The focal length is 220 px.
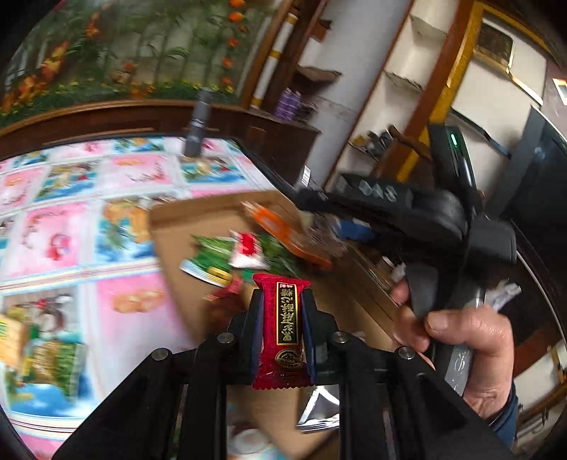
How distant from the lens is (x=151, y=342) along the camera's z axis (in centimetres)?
14.4

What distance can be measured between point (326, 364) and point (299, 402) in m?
0.123

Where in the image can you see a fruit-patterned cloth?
(53,219)

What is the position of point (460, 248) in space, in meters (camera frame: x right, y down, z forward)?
(0.098, 0.006, 0.090)

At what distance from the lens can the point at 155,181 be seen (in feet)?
1.010

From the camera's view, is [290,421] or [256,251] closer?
[290,421]

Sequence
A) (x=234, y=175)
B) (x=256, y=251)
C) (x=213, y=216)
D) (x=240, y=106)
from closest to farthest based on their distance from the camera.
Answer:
(x=256, y=251), (x=213, y=216), (x=234, y=175), (x=240, y=106)

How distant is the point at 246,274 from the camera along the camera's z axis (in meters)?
0.218

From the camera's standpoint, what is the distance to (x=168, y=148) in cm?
40.8

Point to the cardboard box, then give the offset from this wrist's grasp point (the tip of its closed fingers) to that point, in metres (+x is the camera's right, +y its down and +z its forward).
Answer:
(169, 219), offset (-0.133, -0.057, 0.101)

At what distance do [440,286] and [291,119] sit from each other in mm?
1490

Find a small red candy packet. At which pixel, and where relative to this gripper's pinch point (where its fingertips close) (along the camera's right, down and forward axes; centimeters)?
(282, 322), offset (0.0, 0.7, -2.7)

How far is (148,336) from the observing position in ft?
0.482

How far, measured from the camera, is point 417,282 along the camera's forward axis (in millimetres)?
125

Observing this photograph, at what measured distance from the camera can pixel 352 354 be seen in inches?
2.65

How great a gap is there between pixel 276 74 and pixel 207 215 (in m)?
1.468

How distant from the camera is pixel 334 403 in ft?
0.504

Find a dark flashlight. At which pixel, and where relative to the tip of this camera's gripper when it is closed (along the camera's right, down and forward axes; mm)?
(198, 123), offset (-172, -269, 245)

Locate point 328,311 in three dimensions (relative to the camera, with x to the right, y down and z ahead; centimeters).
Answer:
(5.3, 8.5, 23.8)

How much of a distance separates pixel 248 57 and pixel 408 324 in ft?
4.965

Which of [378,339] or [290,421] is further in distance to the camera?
[378,339]
